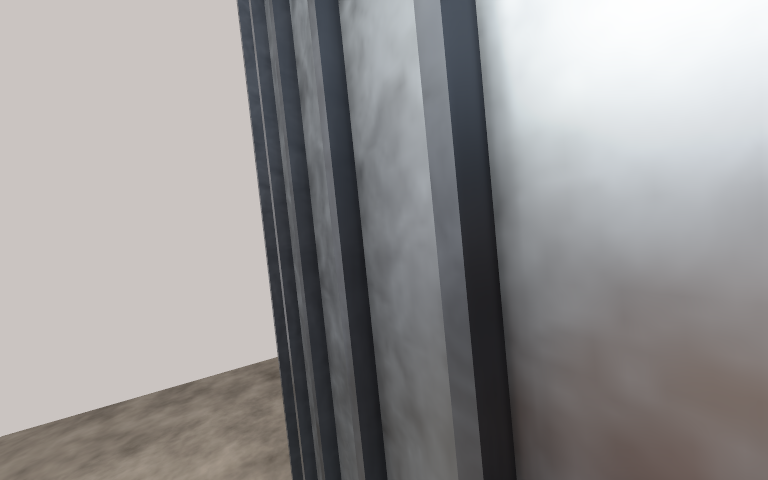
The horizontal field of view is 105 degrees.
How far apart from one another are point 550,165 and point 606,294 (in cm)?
7.0

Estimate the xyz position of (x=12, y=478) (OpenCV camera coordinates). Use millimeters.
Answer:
(-2265, 1454, 1806)

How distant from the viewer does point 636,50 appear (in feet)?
0.400

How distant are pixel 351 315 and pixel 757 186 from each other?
0.325m

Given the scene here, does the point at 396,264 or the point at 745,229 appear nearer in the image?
the point at 745,229

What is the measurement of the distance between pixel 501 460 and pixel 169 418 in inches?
117.24

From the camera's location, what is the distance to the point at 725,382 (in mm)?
110

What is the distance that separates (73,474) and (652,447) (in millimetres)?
2910

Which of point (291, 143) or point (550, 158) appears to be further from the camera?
point (291, 143)

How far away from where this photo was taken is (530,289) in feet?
0.575

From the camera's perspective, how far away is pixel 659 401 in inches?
5.02

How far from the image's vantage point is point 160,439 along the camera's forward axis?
6.685 feet

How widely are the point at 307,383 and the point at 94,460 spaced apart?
229.2 cm

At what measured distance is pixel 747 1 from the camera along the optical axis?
9.7cm

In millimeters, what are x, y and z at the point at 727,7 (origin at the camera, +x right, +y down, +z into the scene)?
(116, -79, 100)

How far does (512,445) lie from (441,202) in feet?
0.552

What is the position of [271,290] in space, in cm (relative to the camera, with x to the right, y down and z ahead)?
(-33.4, 15.0, 87.9)

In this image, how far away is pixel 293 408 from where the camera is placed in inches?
35.62

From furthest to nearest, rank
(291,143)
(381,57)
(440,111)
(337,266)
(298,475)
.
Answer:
1. (298,475)
2. (291,143)
3. (337,266)
4. (381,57)
5. (440,111)

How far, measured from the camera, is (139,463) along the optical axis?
182.5 centimetres

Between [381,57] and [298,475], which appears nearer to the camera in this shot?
[381,57]

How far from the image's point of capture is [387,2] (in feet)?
0.883

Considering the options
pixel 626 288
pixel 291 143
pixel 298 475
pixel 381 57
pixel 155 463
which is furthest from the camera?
pixel 155 463
